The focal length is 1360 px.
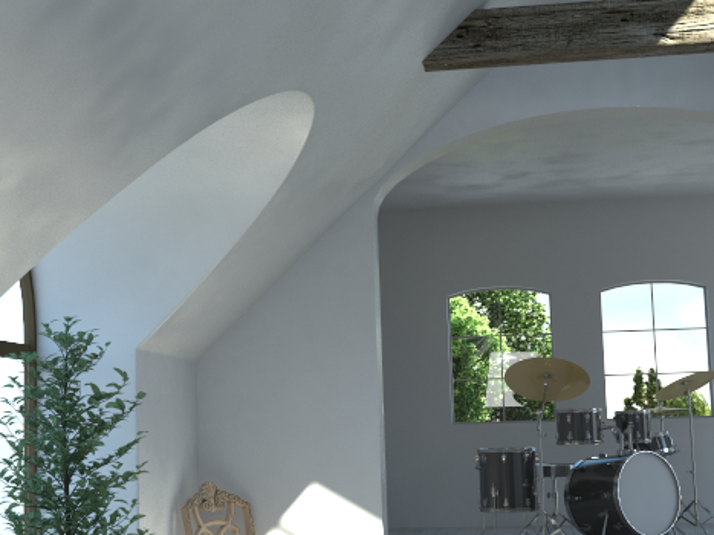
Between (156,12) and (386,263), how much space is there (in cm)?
899

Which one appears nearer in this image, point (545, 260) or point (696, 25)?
point (696, 25)

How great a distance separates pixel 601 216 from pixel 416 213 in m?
1.70

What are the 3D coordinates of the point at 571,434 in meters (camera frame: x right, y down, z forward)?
(1.58, 1.23, 10.06)

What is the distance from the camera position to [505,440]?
40.7 feet

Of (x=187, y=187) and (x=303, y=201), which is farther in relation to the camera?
(x=303, y=201)

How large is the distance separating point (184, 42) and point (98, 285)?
8.38 feet

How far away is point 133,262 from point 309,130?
45.9 inches

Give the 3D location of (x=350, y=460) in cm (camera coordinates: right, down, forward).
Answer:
(-3, 106, 741)

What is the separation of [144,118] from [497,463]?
6329mm

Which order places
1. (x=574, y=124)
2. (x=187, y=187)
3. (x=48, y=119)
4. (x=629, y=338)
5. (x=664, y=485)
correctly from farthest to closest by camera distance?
1. (x=629, y=338)
2. (x=664, y=485)
3. (x=574, y=124)
4. (x=187, y=187)
5. (x=48, y=119)

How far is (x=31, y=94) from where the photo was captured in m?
3.60

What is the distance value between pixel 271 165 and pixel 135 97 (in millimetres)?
1930

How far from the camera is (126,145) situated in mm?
4384

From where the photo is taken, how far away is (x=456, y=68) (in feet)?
21.2

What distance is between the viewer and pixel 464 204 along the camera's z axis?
41.0 ft

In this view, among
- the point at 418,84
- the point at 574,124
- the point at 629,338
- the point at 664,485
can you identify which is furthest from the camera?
the point at 629,338

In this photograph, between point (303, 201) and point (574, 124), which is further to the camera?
point (574, 124)

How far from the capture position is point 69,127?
395cm

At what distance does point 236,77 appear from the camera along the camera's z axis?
466cm

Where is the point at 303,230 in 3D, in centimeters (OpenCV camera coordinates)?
(-28, -20, 711)

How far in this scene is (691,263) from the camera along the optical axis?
1238cm

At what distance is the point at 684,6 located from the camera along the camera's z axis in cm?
620
